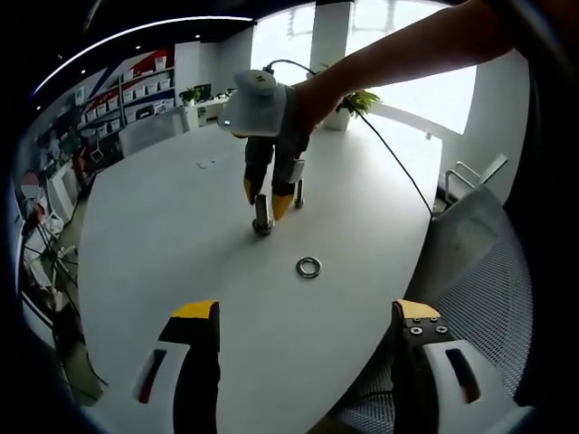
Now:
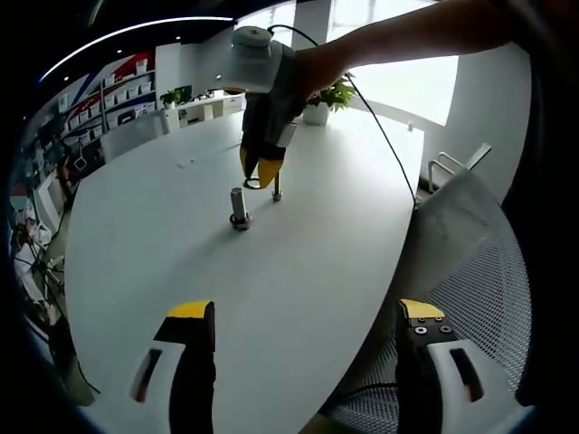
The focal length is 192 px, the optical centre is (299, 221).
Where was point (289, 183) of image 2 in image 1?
[312, 189]
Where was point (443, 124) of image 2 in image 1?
[461, 132]
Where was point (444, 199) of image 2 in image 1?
[461, 212]
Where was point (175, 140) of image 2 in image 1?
[193, 140]
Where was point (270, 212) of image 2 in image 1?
[291, 219]
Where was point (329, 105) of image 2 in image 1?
[350, 111]
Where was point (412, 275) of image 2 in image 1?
[426, 286]
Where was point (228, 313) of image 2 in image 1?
[245, 315]
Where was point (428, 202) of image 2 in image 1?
[445, 215]
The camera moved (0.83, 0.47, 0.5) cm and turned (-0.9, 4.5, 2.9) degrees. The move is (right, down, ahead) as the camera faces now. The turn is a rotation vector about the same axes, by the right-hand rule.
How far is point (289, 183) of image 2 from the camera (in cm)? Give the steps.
Same point in image 1: (312, 189)
Lens distortion: small
With the camera's turn undone = (312, 189) rotated by (0.9, -4.5, -2.9) degrees = (295, 186)
Disparity in x = 295 - 289 = 6 px, too small to triangulate
Estimated depth ≈ 41.9 cm
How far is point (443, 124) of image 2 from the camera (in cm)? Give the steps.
Same point in image 1: (461, 132)
Lens distortion: too large to triangulate
Estimated depth ≈ 181.9 cm
